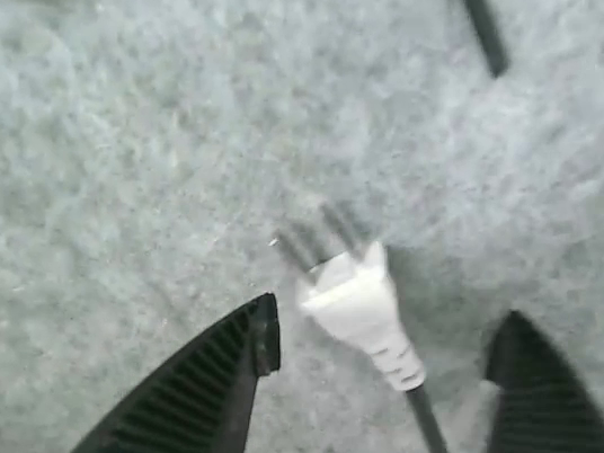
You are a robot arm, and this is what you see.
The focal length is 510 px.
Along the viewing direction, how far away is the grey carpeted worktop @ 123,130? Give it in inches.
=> 4.7 inches
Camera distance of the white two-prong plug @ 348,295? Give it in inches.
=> 4.9 inches
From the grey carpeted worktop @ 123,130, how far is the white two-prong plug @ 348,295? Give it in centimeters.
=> 6.5 centimeters
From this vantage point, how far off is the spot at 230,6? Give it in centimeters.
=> 10.3 centimeters
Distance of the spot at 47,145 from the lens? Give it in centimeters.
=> 12.2 centimeters
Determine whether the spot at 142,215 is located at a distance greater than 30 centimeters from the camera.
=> no
